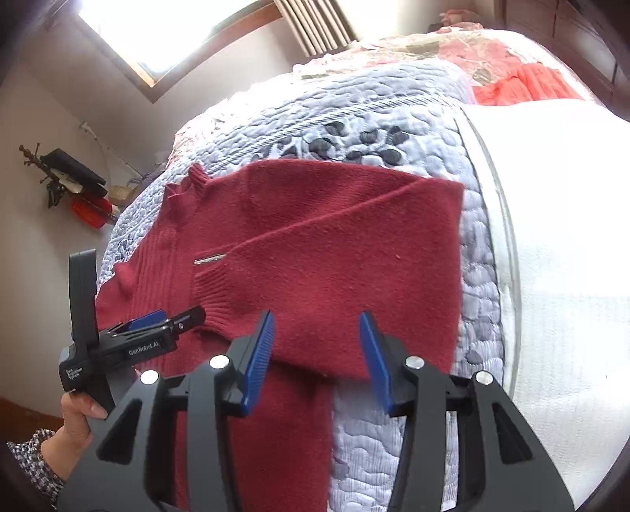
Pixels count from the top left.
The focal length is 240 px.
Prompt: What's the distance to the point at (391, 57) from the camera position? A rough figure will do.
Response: 0.68 m

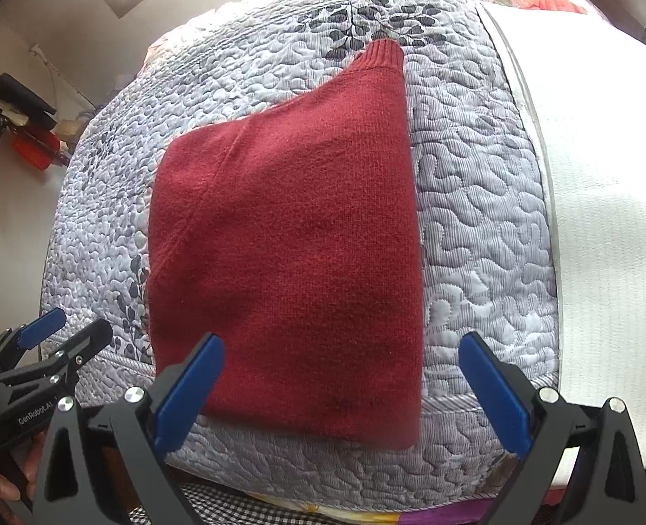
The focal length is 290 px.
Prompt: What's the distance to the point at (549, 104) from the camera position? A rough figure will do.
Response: 0.18 m

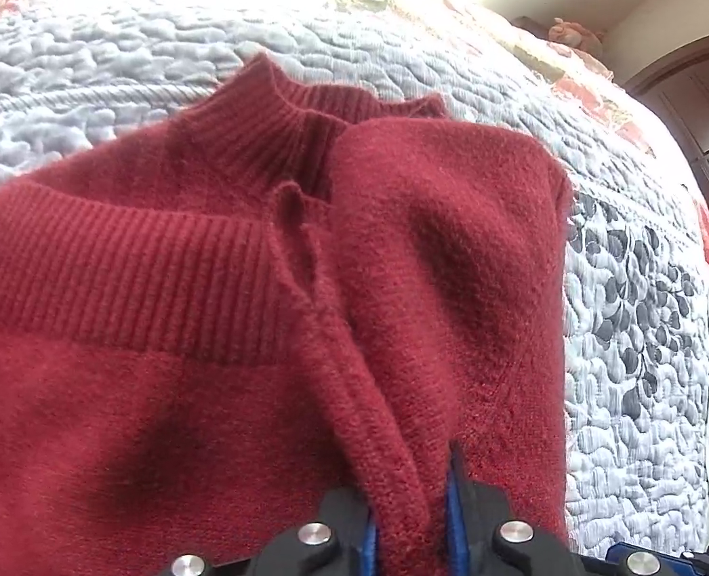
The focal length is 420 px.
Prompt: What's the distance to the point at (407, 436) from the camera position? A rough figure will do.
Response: 0.11 m

